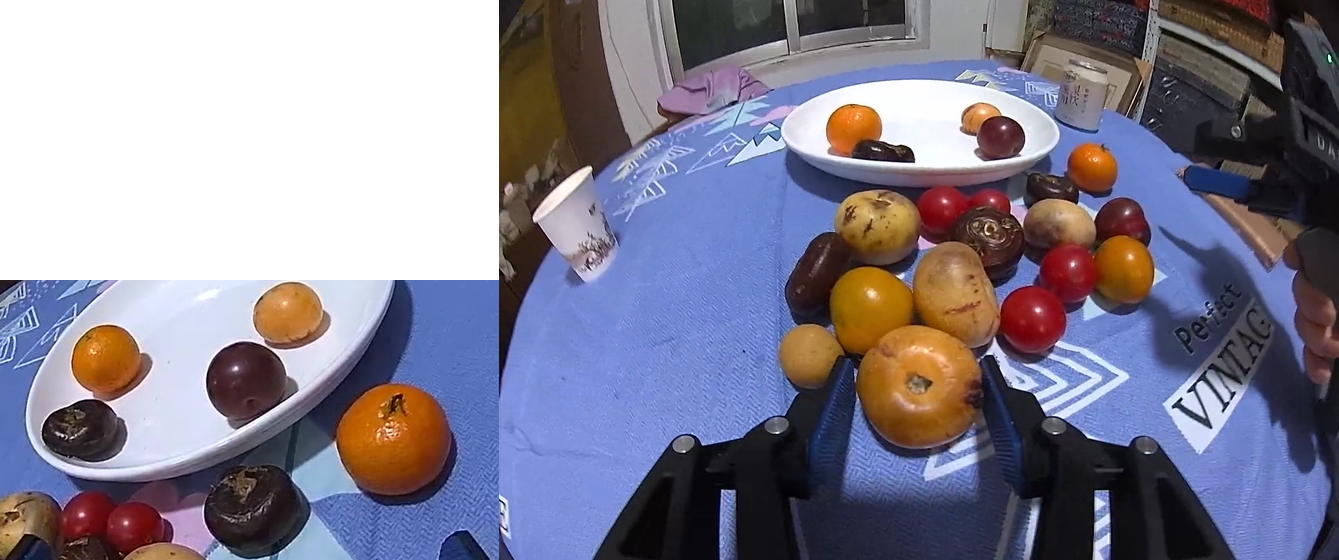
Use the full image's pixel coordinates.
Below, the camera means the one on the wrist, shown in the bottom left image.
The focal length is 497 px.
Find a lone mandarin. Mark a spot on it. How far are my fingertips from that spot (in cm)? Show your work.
Where the fingertips would meet: at (253, 537), depth: about 12.9 cm
Lone mandarin: at (395, 440), depth: about 17.7 cm
Ahead = object depth - fingertip depth = 17.7 - 12.9 = 4.8 cm
Right of the fingertips: about 5.3 cm
Down from the fingertips: about -2.2 cm
Straight-line distance = sqrt(ahead^2 + right^2 + down^2) = sqrt(4.8^2 + 5.3^2 + (-2.2)^2) = 7.5 cm
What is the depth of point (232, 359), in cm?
23.7
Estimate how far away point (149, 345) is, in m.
0.36
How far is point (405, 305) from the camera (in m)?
0.28
